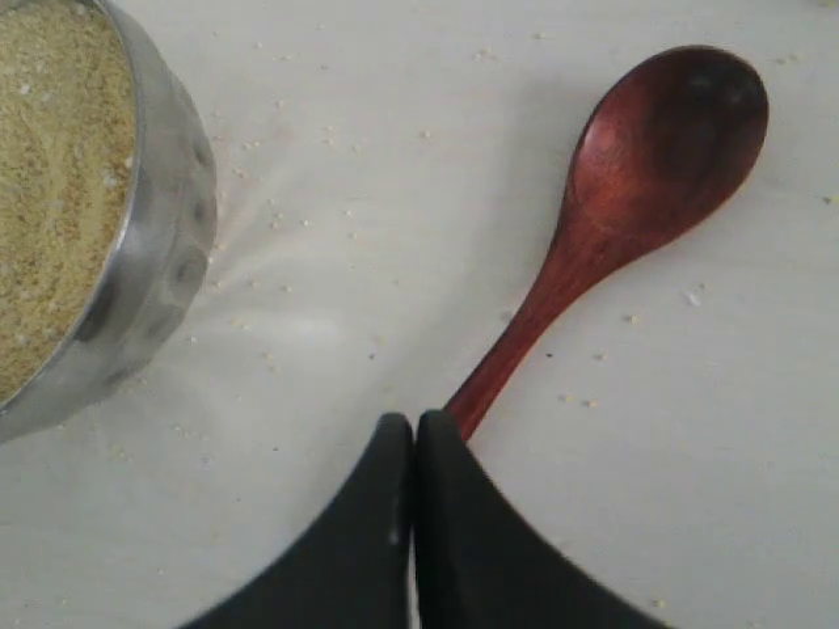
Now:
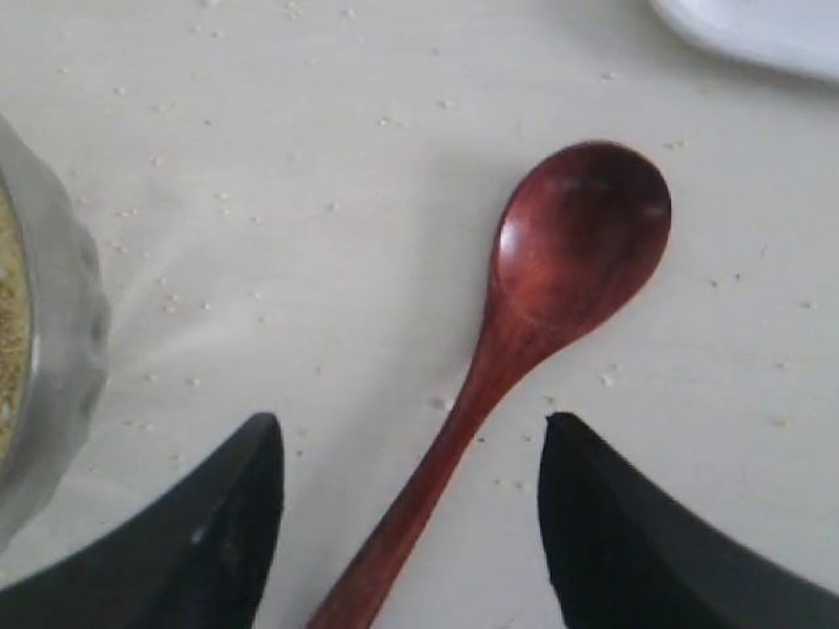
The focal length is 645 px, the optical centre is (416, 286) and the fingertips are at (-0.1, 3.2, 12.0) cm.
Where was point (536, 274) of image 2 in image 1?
[616, 185]
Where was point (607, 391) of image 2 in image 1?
[692, 311]
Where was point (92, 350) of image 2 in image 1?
[193, 231]
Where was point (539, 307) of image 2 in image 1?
[616, 216]
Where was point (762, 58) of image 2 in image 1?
out of view
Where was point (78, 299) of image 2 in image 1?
[181, 173]
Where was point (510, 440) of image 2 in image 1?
[580, 356]
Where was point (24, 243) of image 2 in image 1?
[137, 103]
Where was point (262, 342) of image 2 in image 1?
[350, 255]
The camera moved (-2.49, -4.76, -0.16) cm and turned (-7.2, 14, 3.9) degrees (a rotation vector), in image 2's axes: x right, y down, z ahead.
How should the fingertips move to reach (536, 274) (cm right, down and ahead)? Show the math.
Match in image 1: (616, 185)
Lens distortion: small
With the camera's turn undone = (616, 185) rotated by (7.2, -14, -3.9) degrees = (446, 98)
Shift in y = 98 − 274 = -176 px
Pixels from centre = 98 − 286 = -188 px
Depth = (focal length × move down − pixels from centre × move ahead) / shift = (645 × (-4.76) − (-188) × (-0.16)) / (-176) = (-3070.2 − 30.08) / (-176) = -3100.28 / (-176) = 17.6 cm
Right of the camera = (x − centre x) × depth / focal length = (536 − 416) × 17.6 / 645 = 3.3 cm
Down from the camera = (y − centre y) × depth / focal length = (274 − 286) × 17.6 / 645 = -0.3 cm
Offset = (right, down, depth) − fingertips = (3.3, -0.3, 17.6) − (-0.1, 3.2, 12.0) = (3.4, -3.5, 5.6) cm
Between the fingers? no
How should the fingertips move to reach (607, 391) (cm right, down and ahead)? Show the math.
Match in image 1: (692, 311)
Lens distortion: small
With the camera's turn undone = (692, 311) rotated by (7.2, -14, -3.9) degrees = (519, 218)
Shift in y = 218 − 391 = -173 px
Pixels from centre = 218 − 286 = -68 px
Depth = (focal length × move down − pixels from centre × move ahead) / shift = (645 × (-4.76) − (-68) × (-0.16)) / (-173) = (-3070.2 − 10.88) / (-173) = -3081.08 / (-173) = 17.8 cm
Right of the camera = (x − centre x) × depth / focal length = (607 − 416) × 17.8 / 645 = 5.3 cm
Down from the camera = (y − centre y) × depth / focal length = (391 − 286) × 17.8 / 645 = 2.9 cm
Offset = (right, down, depth) − fingertips = (5.3, 2.9, 17.8) − (-0.1, 3.2, 12.0) = (5.4, -0.3, 5.8) cm
Between the fingers? no
